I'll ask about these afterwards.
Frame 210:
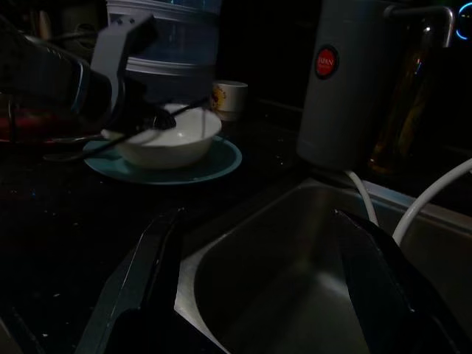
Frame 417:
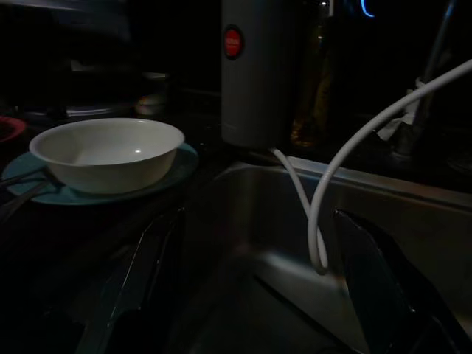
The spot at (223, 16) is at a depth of 42.0 centimetres.
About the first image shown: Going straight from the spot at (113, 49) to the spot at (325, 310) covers 47.1 centimetres.
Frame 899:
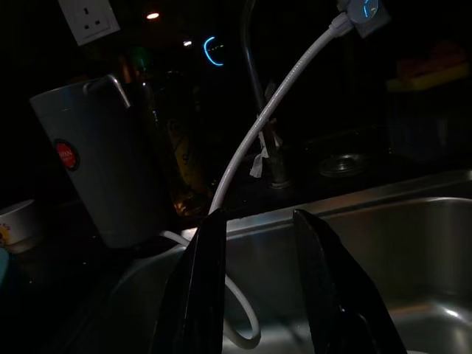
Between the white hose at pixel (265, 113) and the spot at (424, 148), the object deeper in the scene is the spot at (424, 148).
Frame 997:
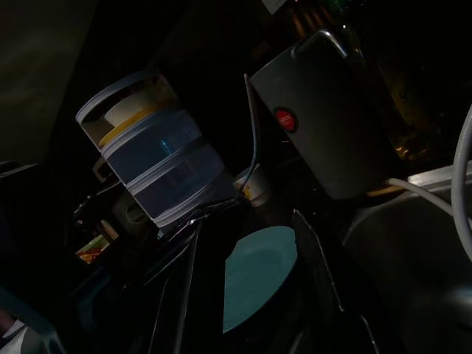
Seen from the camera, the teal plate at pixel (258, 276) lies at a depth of 41.3 centimetres.
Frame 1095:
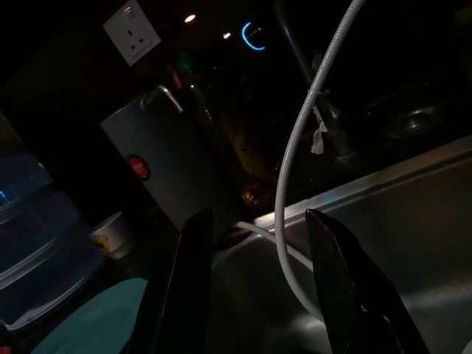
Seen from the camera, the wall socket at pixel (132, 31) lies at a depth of 50.2 centimetres.
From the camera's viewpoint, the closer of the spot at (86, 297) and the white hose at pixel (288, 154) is the white hose at pixel (288, 154).
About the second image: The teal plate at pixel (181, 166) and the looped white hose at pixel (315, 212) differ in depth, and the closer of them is the looped white hose.
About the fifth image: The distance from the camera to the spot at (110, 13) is 50.2 centimetres.
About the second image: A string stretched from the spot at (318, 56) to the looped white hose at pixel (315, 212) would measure 24.2 centimetres.
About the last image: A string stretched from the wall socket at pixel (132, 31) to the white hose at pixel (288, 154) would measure 36.3 centimetres.
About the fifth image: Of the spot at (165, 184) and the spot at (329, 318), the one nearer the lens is the spot at (329, 318).
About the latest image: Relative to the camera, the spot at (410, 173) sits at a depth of 37.0 centimetres.
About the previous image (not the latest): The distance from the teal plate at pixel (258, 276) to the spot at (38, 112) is 91.9 centimetres.
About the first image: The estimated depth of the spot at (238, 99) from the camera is 64.2 centimetres.
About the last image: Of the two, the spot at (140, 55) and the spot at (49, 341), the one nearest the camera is the spot at (49, 341).
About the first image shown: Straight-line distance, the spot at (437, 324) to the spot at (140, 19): 33.9 centimetres.
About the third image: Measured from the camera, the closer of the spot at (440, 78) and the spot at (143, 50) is the spot at (440, 78).
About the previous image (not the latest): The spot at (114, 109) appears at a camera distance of 64.2 centimetres.
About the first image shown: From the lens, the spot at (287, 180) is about 44.8 centimetres away.
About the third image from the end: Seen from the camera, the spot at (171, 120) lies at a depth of 43.9 centimetres.
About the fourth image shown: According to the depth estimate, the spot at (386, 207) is 42.2 centimetres from the camera.
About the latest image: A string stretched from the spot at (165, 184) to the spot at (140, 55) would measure 25.0 centimetres.
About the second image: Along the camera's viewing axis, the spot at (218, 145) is 48.5 centimetres out.
